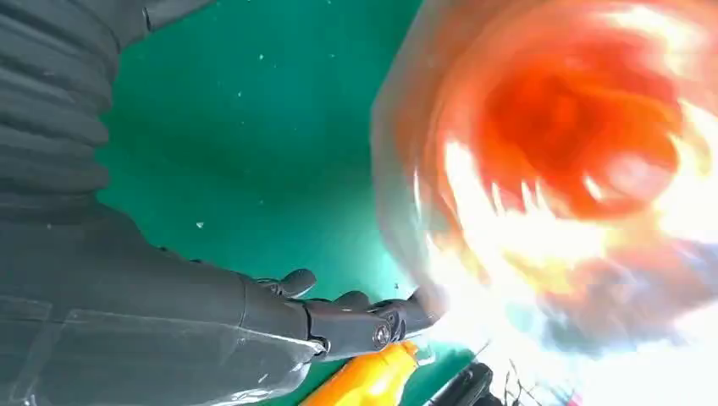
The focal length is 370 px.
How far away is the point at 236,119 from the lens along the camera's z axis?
0.739ft

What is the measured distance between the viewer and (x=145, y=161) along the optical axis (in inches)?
8.14

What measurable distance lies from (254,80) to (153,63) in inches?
2.13

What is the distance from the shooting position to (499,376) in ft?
2.94

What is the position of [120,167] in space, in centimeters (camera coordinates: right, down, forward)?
(-13.2, -2.1, 20.1)

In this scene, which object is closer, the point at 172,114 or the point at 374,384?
the point at 172,114

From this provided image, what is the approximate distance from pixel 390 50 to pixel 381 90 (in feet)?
0.09

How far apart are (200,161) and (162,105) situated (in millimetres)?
40

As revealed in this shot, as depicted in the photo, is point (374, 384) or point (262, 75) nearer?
point (262, 75)

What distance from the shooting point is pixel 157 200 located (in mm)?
221

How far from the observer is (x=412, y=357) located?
440 mm

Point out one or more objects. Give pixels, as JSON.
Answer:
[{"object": "bottle", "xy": [576, 160]}]

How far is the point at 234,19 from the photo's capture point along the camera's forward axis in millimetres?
197

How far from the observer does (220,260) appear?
0.886 ft

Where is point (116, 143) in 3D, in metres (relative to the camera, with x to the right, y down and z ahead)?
(-0.129, -0.033, 0.193)

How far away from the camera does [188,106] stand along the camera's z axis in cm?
20.5

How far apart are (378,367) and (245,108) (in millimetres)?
329
